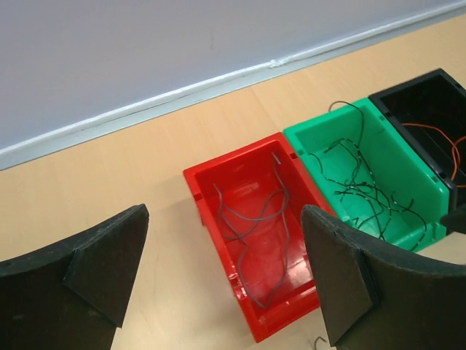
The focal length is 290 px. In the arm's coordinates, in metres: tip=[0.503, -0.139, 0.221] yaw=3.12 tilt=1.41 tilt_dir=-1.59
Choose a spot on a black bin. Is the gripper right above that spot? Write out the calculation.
Black bin: pixel (411, 95)
Spot straight below the gripper: (228, 264)
Offset right in the image ≈ 0.246 m
Offset up in the image ≈ 0.225 m
Image right, in the arm's axes = (cos(yaw), sin(yaw)) = (cos(3.12), sin(3.12)) = (-1.000, 0.022)
Image up, in the arm's axes = (-sin(yaw), cos(yaw)) = (-0.022, -1.000)
Move = offset right * image right + offset up * image up = 0.246 * (-1.000, 0.022) + 0.225 * (-0.022, -1.000) = (-0.251, -0.220) m
Goal = tip + move = (0.503, -0.139) + (-0.251, -0.220) = (0.252, -0.359) m
Distance to move = sqrt((-0.251)^2 + (-0.220)^2) = 0.334 m
Lined up (within 0.02 m)? 0.334 >= 0.02, so no
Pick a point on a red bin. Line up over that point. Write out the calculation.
Red bin: pixel (229, 154)
Spot straight below the gripper: (228, 264)
Offset right in the image ≈ 0.002 m
Offset up in the image ≈ 0.113 m
Image right, in the arm's axes = (cos(yaw), sin(yaw)) = (cos(3.12), sin(3.12)) = (-1.000, 0.022)
Image up, in the arm's axes = (-sin(yaw), cos(yaw)) = (-0.022, -1.000)
Move = offset right * image right + offset up * image up = 0.002 * (-1.000, 0.022) + 0.113 * (-0.022, -1.000) = (-0.004, -0.113) m
Goal = tip + move = (0.503, -0.139) + (-0.004, -0.113) = (0.499, -0.252) m
Distance to move = sqrt((-0.004)^2 + (-0.113)^2) = 0.113 m
Lined up already (within 0.02 m)? 0.113 >= 0.02, so no
